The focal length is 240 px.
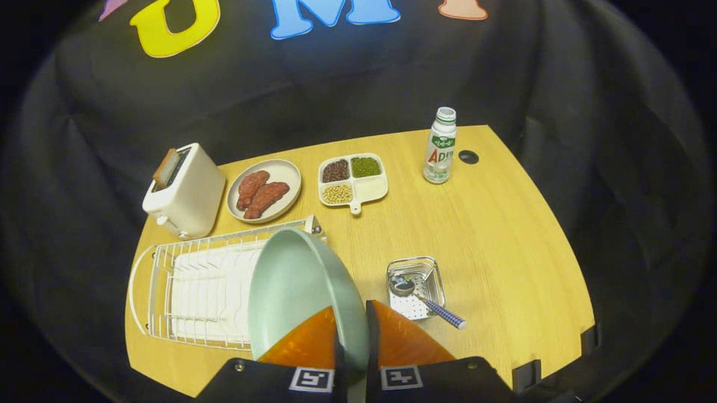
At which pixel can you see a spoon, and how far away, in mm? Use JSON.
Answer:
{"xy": [424, 298], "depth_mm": 328}

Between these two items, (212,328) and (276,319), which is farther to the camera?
(212,328)

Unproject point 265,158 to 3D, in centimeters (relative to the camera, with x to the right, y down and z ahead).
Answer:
(-27.7, -15.0, 68.4)

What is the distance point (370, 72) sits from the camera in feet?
1.99

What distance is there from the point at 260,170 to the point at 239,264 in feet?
0.98

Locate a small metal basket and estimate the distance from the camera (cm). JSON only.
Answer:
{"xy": [431, 269], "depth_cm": 36.7}

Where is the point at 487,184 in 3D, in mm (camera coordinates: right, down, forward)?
(307, -49, 527)

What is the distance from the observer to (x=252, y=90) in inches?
22.91

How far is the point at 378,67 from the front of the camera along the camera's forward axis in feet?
1.96

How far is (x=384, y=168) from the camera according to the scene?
598mm

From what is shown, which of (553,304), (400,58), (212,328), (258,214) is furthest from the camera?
(400,58)

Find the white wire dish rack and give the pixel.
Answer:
(196,292)

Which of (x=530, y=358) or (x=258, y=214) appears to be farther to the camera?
(x=258, y=214)

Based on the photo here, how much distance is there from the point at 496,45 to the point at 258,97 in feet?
2.49

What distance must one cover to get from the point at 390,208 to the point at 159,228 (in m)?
0.68

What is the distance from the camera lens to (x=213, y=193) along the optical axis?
0.55 m

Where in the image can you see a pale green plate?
(297,288)

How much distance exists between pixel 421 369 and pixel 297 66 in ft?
2.36

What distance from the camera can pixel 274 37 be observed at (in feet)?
1.52

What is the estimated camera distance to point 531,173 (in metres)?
0.78

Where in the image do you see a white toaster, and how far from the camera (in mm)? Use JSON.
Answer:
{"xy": [185, 191], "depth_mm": 440}

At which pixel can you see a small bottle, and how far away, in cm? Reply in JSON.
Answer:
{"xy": [440, 146], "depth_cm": 44.7}

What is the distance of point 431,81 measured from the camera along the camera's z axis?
64.8 centimetres
